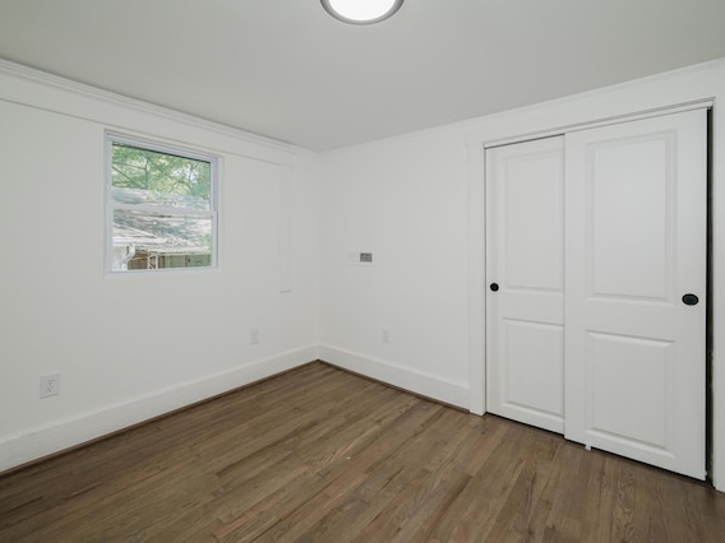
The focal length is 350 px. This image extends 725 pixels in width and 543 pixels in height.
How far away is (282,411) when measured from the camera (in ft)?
9.37

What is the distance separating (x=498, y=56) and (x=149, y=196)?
265 centimetres

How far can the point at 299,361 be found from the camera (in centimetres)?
387

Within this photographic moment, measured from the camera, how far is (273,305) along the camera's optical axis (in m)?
3.62

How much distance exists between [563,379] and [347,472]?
166cm

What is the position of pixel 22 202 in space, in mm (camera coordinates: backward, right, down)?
(-2111, -2099, -429)

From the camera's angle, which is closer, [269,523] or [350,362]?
[269,523]

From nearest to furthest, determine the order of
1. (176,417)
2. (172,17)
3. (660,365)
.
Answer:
(172,17) → (660,365) → (176,417)

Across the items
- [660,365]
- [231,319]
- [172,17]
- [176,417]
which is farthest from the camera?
[231,319]

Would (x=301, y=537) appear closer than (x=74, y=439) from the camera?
Yes

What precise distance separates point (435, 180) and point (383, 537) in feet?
8.40

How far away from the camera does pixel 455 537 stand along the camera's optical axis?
1648mm

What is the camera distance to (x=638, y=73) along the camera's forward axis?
2.11m

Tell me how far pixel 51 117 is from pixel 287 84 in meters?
1.52

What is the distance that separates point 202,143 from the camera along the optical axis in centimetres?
294

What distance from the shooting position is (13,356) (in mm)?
2100

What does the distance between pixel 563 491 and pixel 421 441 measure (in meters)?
0.86

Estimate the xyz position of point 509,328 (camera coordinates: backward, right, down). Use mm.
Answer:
(-2788, 1167, 450)

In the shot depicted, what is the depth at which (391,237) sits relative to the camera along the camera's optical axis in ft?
11.2

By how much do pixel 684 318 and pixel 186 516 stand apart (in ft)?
9.80

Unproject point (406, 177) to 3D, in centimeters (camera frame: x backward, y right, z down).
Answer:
(-327, 41, -88)

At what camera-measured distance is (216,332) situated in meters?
3.13

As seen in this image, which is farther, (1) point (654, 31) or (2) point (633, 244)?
(2) point (633, 244)
